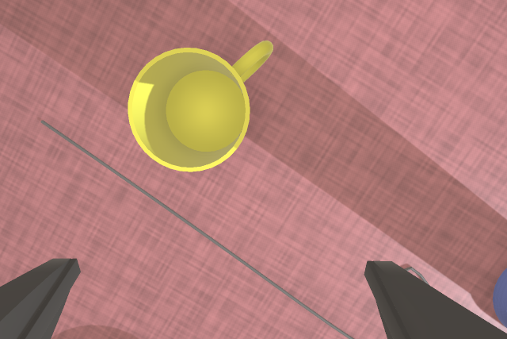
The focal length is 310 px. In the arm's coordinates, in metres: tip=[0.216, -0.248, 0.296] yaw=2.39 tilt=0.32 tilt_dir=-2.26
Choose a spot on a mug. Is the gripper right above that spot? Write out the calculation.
Mug: at (192, 106)
Where the gripper would land: (240, 157)
Offset right in the picture: about -0.045 m
Offset up in the picture: about 0.050 m
Picture right, in the arm's axes = (cos(yaw), sin(yaw)) = (cos(2.39), sin(2.39)) = (-0.731, 0.683)
Picture up, in the arm's axes = (-sin(yaw), cos(yaw)) = (-0.683, -0.731)
Move = offset right * picture right + offset up * picture up = -0.045 * (-0.731, 0.683) + 0.050 * (-0.683, -0.731) = (-0.001, -0.067) m
New position = tip + move = (0.216, -0.248) + (-0.001, -0.067) = (0.215, -0.315) m
Distance to move = sqrt((-0.001)^2 + (-0.067)^2) = 0.067 m
Lined up (within 0.02 m)? 0.067 >= 0.02, so no
